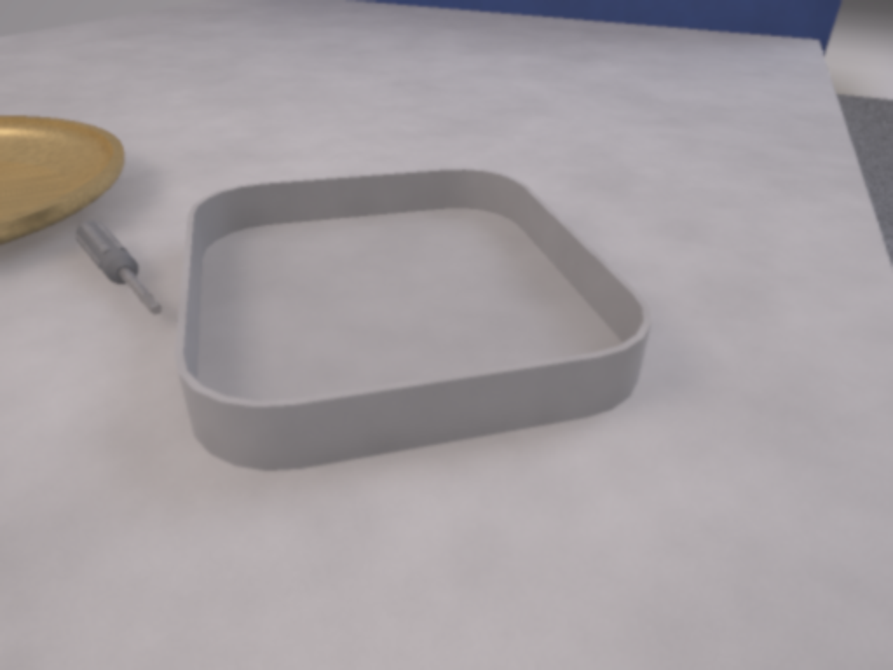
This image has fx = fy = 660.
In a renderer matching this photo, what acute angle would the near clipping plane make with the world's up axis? 34°
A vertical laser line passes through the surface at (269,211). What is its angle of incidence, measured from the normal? 90°
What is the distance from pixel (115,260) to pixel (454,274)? 13 cm
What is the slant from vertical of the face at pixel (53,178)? 89°
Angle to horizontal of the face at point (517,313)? 0°
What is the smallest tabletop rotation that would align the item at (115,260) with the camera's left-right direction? 51°
